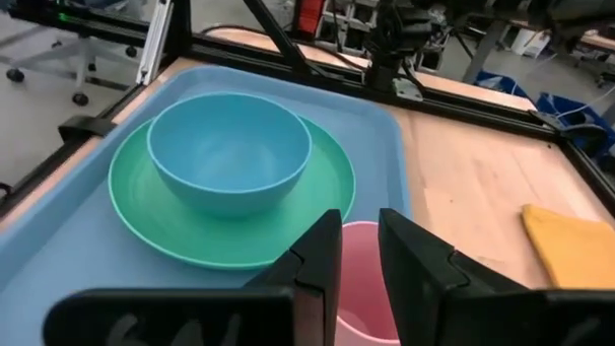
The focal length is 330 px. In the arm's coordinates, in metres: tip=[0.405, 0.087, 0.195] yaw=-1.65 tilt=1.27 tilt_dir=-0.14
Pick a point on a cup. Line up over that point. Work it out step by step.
Cup: at (360, 286)
Spot straight below the gripper: below the image
Offset right in the image ≈ 0.046 m
Offset up in the image ≈ 0.073 m
Image right, in the arm's axes = (cos(yaw), sin(yaw)) = (cos(-1.65), sin(-1.65)) = (-0.079, -0.997)
Image up, in the arm's axes = (-sin(yaw), cos(yaw)) = (0.997, -0.079)
Move = offset right × image right + offset up × image up = 0.046 × (-0.079, -0.997) + 0.073 × (0.997, -0.079) = (0.069, -0.052) m
Goal = tip + move = (0.405, 0.087) + (0.069, -0.052) = (0.474, 0.035) m
Length of the move = √(0.069² + (-0.052)²) = 0.086 m
Lined up to begin with (within 0.02 m)? 0.086 ≥ 0.02, so no
